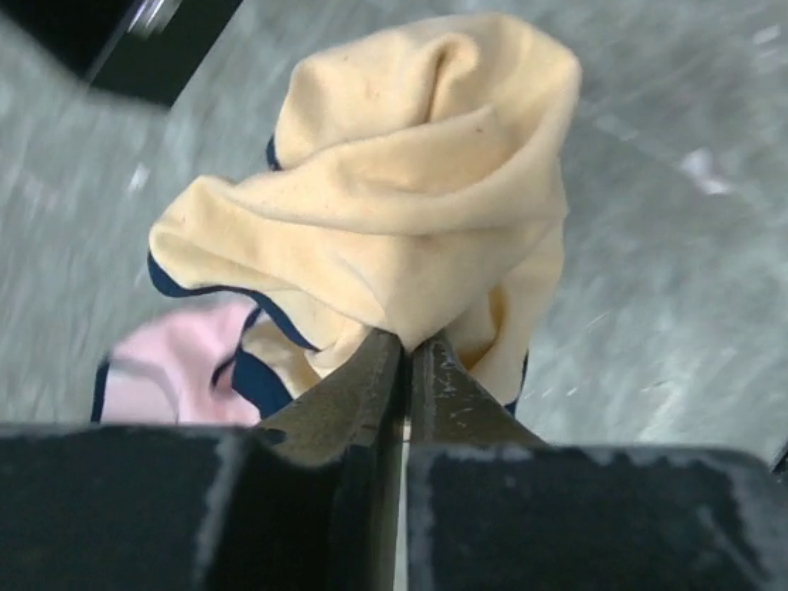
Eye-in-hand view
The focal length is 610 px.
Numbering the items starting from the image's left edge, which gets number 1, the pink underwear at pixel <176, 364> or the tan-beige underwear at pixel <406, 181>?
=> the pink underwear
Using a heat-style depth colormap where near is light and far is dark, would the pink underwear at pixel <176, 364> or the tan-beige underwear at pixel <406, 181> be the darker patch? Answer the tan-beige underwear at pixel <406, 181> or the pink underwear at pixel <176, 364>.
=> the pink underwear
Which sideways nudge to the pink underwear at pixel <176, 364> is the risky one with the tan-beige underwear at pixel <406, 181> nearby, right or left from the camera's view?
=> right
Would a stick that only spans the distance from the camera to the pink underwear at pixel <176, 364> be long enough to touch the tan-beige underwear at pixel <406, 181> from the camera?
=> yes
